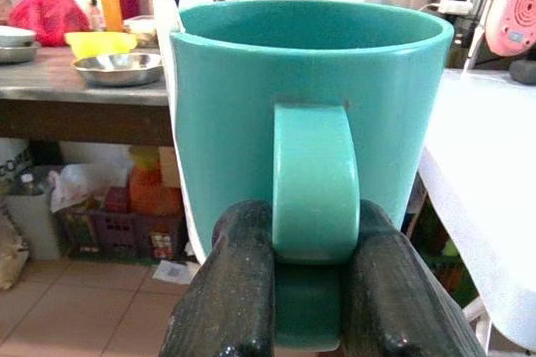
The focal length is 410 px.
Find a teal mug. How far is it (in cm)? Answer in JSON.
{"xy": [302, 98], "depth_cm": 8.5}
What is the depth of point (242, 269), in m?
0.066
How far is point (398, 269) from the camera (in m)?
0.066
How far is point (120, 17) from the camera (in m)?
0.946
